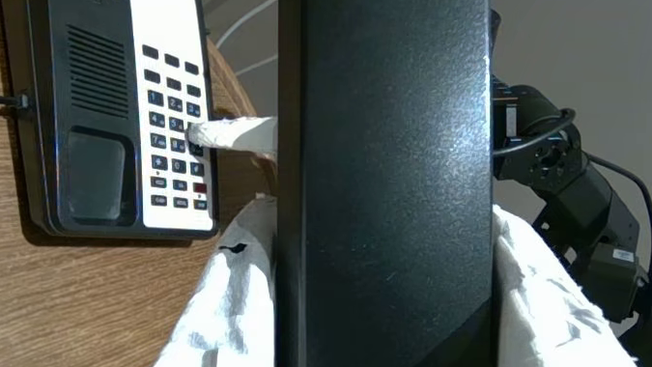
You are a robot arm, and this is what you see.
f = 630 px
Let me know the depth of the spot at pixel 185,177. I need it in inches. 18.1 in.
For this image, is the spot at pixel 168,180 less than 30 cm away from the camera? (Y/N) N.
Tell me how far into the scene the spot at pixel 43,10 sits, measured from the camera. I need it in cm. 37.7 cm.
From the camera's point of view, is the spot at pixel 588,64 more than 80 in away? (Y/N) N.
